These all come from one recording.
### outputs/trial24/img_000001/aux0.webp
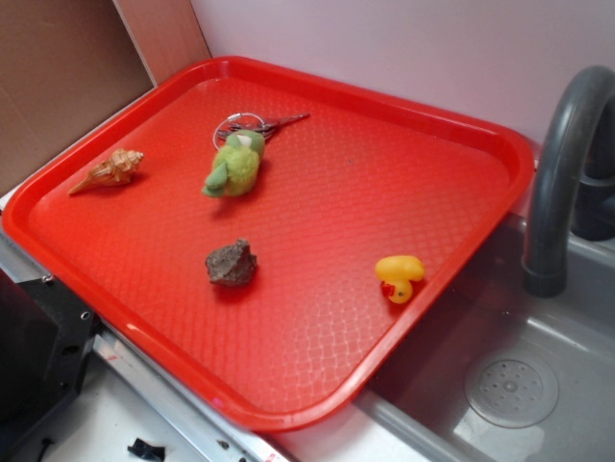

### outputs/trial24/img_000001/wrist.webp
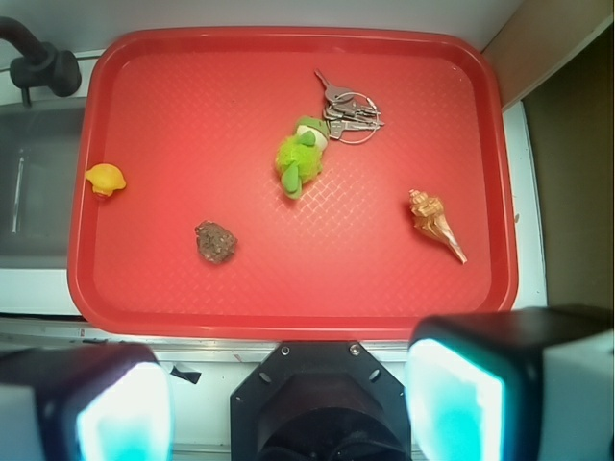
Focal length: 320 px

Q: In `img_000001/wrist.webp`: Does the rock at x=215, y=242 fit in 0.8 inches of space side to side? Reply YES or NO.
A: NO.
